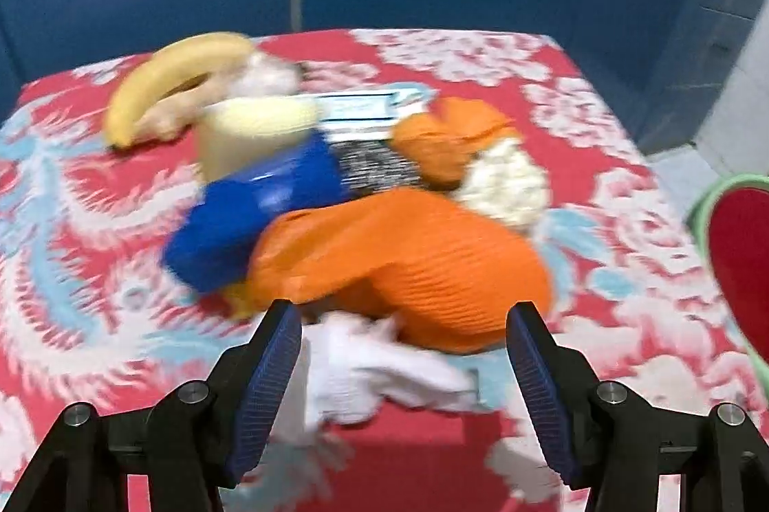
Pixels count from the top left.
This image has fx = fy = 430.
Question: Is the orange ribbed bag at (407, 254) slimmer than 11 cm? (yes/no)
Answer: yes

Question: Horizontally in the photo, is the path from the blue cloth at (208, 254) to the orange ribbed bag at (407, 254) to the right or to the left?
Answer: right

